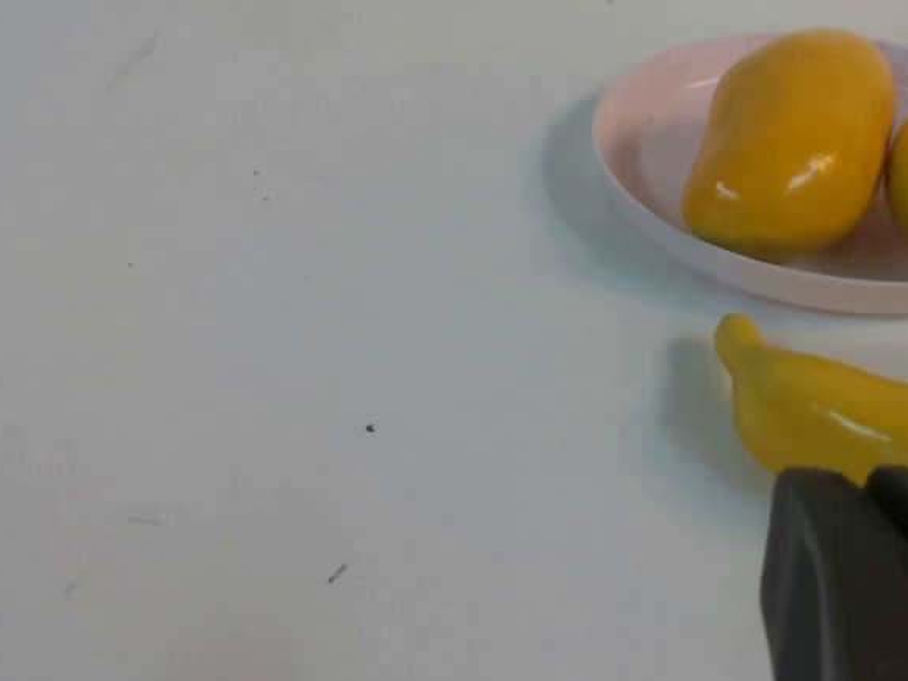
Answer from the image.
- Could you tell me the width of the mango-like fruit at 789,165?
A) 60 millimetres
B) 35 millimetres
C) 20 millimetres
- A) 60 millimetres
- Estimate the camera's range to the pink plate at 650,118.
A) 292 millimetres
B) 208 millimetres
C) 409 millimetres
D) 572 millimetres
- C) 409 millimetres
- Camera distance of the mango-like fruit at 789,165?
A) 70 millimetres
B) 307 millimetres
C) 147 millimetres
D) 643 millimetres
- B) 307 millimetres
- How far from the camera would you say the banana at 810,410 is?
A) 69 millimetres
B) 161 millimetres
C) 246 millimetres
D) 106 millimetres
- C) 246 millimetres
